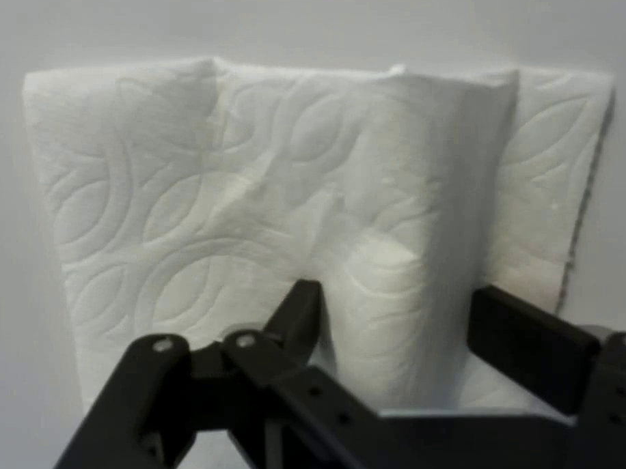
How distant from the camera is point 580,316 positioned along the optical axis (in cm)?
15.6

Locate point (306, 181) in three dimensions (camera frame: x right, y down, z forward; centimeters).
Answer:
(-0.2, -1.4, 13.6)

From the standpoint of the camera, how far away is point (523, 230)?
5.67 inches

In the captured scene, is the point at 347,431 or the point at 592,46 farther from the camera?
the point at 592,46

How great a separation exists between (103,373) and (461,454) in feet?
0.41

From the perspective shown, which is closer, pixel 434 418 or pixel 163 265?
pixel 434 418

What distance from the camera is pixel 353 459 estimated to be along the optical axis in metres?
0.07

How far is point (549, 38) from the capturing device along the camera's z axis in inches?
5.12

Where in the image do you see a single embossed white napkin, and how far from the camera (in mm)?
(301,209), 140 mm

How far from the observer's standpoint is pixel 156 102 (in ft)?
0.44

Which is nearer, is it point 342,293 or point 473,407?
point 342,293

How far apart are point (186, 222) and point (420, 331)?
0.07 m

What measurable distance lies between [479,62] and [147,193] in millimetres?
98

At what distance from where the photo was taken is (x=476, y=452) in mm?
86

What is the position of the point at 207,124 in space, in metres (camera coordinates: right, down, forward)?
(-0.029, -0.030, 0.138)

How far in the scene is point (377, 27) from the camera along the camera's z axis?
0.430 ft

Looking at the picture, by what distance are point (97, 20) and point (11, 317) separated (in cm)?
10.4

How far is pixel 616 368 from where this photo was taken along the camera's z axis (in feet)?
0.34
